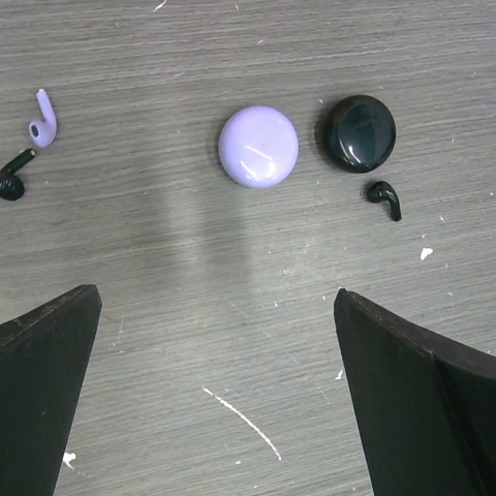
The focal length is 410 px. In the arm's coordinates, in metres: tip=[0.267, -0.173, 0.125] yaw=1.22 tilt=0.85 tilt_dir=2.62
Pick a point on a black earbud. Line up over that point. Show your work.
Black earbud: at (8, 186)
Going straight down, the gripper lands at: (182, 268)
Offset right in the picture ≈ -0.099 m
Offset up in the picture ≈ 0.047 m
Picture right, in the arm's axes = (cos(yaw), sin(yaw)) = (cos(1.22), sin(1.22)) = (0.344, 0.939)
Picture up, in the arm's axes = (-sin(yaw), cos(yaw)) = (-0.939, 0.344)
Move = offset right × picture right + offset up × picture up = -0.099 × (0.344, 0.939) + 0.047 × (-0.939, 0.344) = (-0.078, -0.077) m
Goal = tip + move = (0.267, -0.173) + (-0.078, -0.077) = (0.189, -0.250) m
Distance to move = √((-0.078)² + (-0.077)²) = 0.110 m
Lined up before the move (within 0.02 m)? 0.110 ≥ 0.02, so no
